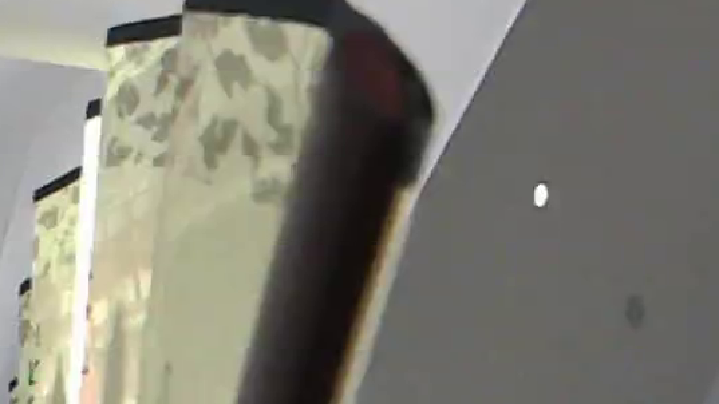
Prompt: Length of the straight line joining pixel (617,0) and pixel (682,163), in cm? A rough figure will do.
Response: approx. 47 centimetres

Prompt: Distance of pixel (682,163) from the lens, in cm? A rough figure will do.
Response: approx. 311 centimetres

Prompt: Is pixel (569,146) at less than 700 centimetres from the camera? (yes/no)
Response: yes

